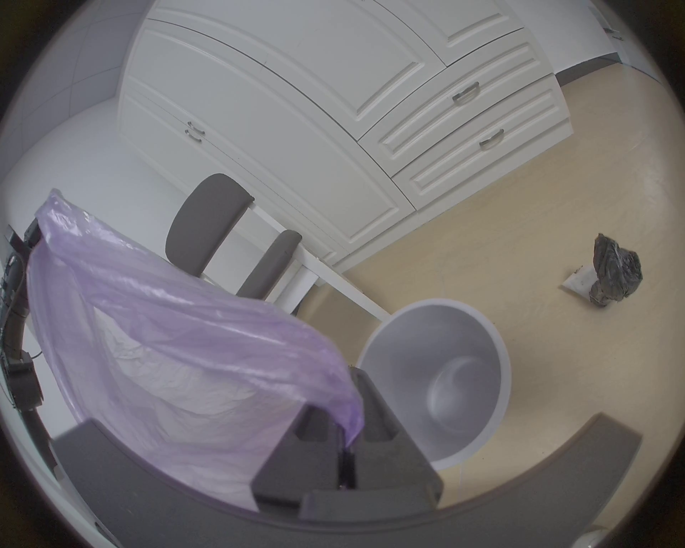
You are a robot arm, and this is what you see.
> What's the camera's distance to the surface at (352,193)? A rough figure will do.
Approximately 72 centimeters.
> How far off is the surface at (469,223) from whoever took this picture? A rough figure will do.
Approximately 57 centimeters.
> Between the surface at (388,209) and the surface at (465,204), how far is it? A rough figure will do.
Approximately 32 centimeters.
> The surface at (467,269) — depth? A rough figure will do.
Approximately 49 centimeters.
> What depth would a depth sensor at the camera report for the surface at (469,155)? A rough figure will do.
Approximately 51 centimeters.
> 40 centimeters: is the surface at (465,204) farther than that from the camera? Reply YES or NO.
YES.
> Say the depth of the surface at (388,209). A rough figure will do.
Approximately 75 centimeters.
